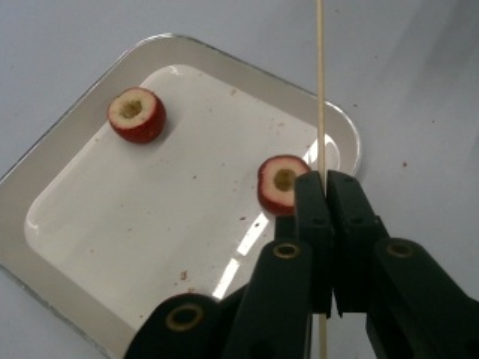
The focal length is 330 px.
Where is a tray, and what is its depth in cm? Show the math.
Location: (124, 225)
Edge pixels: (55, 312), (259, 69)
Size in the image = √((259 − 55)² + (312 − 69)²) = 317 px
True size ≈ 15.1 cm
Depth = focal length × true size ÷ size in the image = 330 × 15.1 ÷ 317 = 15.7 cm
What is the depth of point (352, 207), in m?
0.082
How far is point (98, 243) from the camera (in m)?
0.164
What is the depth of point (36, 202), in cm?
17.3
